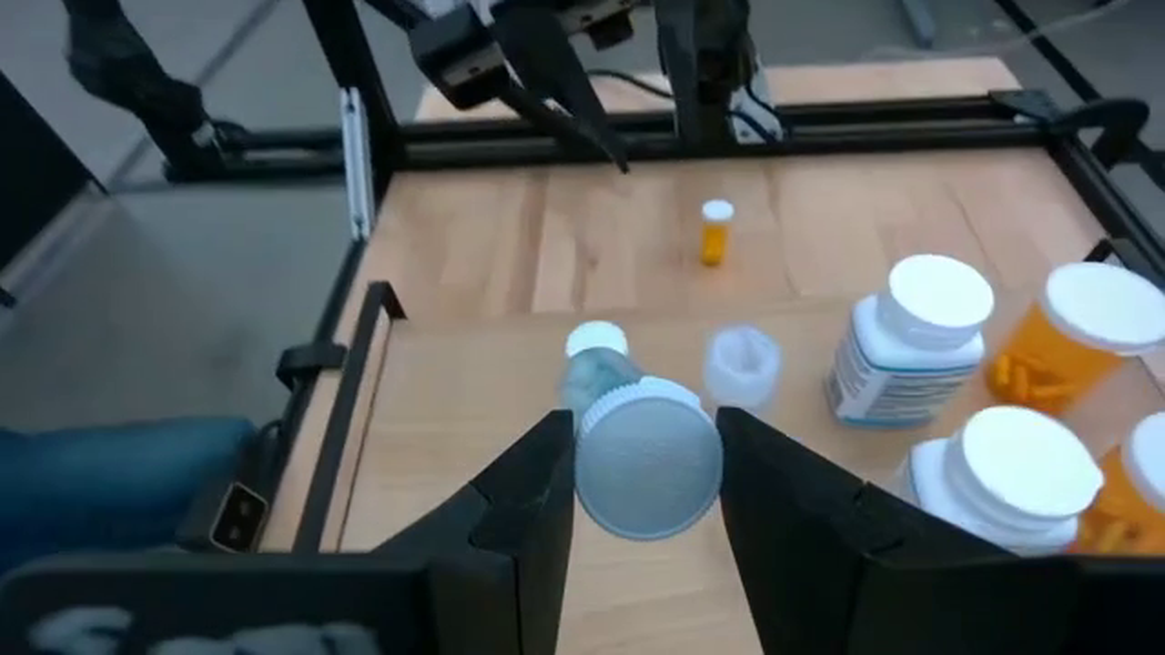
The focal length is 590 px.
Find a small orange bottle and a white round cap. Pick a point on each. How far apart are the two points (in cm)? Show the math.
Small orange bottle: pixel (1122, 521), depth ≈ 21.9 cm
White round cap: pixel (648, 452), depth ≈ 9.6 cm
Difference across the image ≈ 19.7 cm
Depth difference = 21.9 - 9.6 = 12.3 cm
Distance = √(difference across the image² + depth difference²) = √(19.7² + 12.3²) = 23.2 cm
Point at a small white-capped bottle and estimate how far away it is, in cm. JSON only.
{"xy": [907, 357], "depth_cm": 24.0}
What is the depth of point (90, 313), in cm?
169.2
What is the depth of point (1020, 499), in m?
0.181
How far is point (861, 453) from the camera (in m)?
0.279
